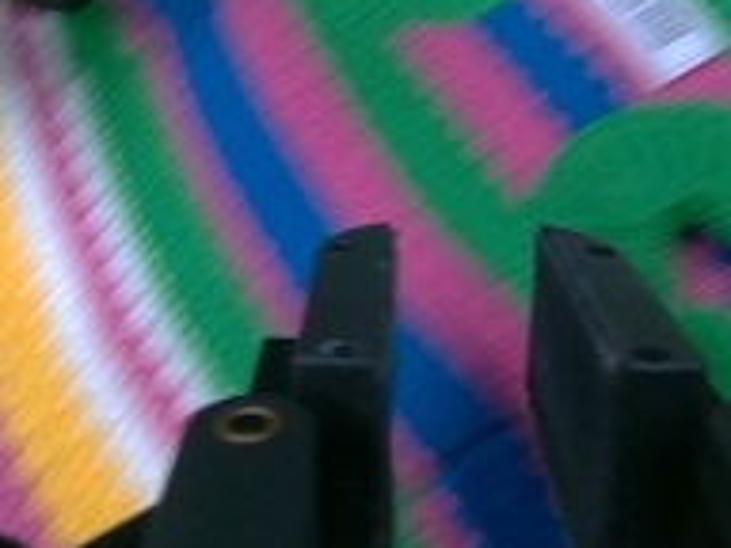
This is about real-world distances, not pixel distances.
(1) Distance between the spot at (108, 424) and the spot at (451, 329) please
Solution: About 6.2 cm
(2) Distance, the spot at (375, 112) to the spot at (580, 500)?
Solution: About 9.8 cm
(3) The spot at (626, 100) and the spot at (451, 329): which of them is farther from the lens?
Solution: The spot at (626, 100)
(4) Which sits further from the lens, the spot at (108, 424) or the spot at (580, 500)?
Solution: The spot at (108, 424)
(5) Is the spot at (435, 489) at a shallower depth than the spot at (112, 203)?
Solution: Yes
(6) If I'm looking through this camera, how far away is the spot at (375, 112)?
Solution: About 16.1 cm
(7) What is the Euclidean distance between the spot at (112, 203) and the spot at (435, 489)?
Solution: About 8.8 cm
